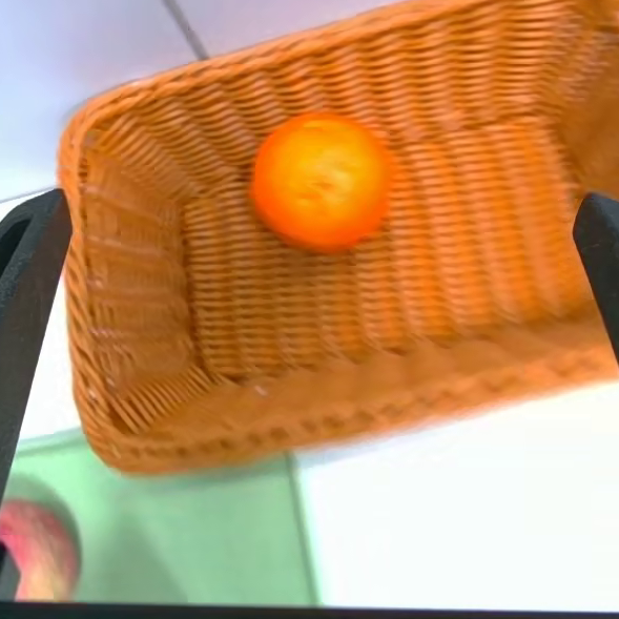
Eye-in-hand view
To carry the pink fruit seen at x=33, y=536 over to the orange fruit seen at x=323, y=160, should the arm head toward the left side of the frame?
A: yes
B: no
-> B: no
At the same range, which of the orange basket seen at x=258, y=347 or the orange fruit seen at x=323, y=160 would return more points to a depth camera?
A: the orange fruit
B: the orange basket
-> B: the orange basket
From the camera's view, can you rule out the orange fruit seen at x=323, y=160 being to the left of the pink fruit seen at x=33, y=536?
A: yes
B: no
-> A: yes
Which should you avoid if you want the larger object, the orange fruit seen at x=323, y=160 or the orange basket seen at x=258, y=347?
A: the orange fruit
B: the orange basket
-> A: the orange fruit
